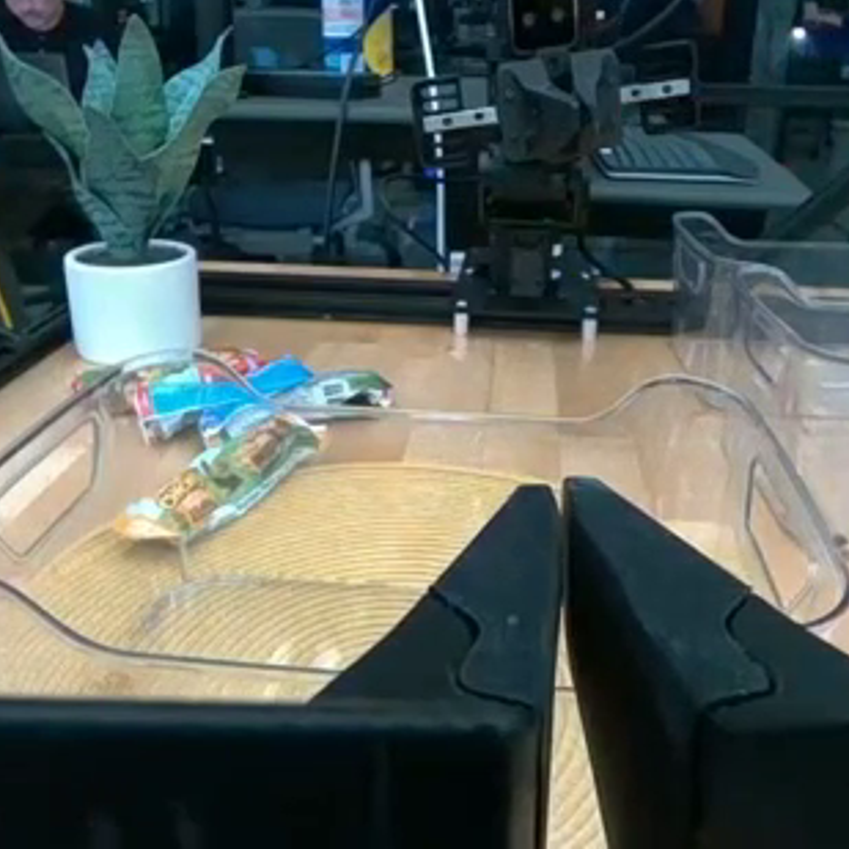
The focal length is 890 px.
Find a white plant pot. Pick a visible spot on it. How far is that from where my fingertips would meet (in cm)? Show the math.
Where the fingertips would meet: pixel (536, 519), depth ~ 11.0 cm
White plant pot: pixel (130, 300), depth ~ 65.0 cm
Forward = object depth - fingertip depth = 65.0 - 11.0 = 54.0 cm
Right of the fingertips ~ -24.6 cm
Down from the fingertips ~ -6.5 cm
Straight-line distance = sqrt(forward**2 + right**2 + down**2) = sqrt(54.0**2 + (-24.6)**2 + (-6.5)**2) = 59.7 cm
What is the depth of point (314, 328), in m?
0.763
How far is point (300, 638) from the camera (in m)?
0.375
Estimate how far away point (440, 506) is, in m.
0.483
